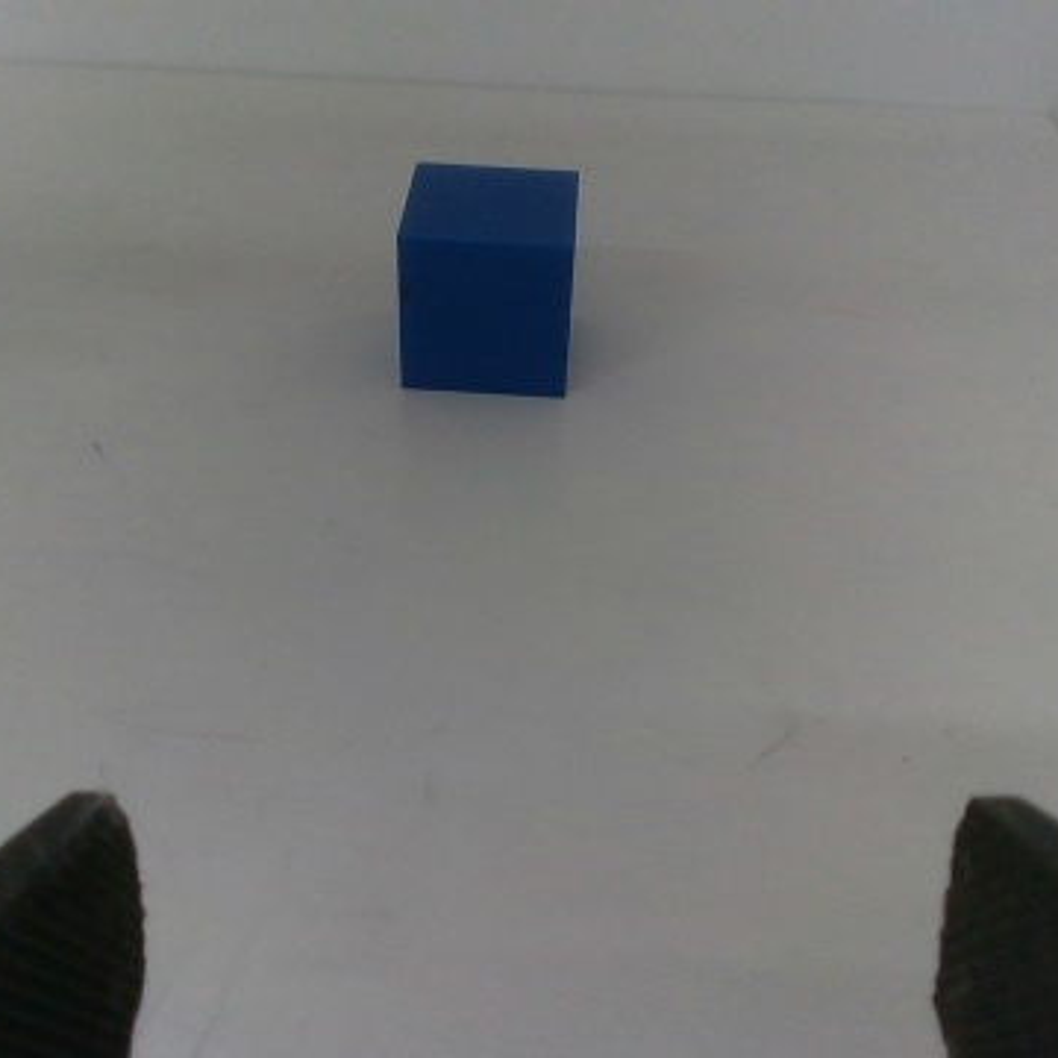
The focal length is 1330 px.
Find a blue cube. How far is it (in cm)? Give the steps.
Location: (489, 221)
Edge pixels: (477, 392), (491, 169)
Span in the image = √((491 − 477)² + (392 − 169)²) = 223 px
Physical span ≈ 7.1 cm
Distance from the camera = focal length × physical span ÷ span in the image = 1330 × 7.1 ÷ 223 = 42.3 cm
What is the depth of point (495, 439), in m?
0.401
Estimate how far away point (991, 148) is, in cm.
59.1
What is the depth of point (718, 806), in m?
0.292
